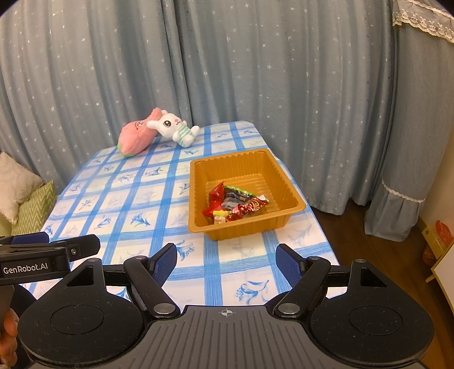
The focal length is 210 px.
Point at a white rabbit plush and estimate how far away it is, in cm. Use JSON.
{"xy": [169, 126], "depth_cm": 71.5}
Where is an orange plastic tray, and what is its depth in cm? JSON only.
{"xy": [252, 171], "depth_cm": 57.0}
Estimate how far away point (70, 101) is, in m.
0.80
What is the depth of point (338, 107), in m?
0.97
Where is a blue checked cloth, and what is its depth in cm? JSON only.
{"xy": [131, 201], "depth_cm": 55.1}
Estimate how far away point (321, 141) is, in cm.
113.7
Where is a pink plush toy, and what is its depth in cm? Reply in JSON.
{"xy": [134, 137], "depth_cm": 73.1}
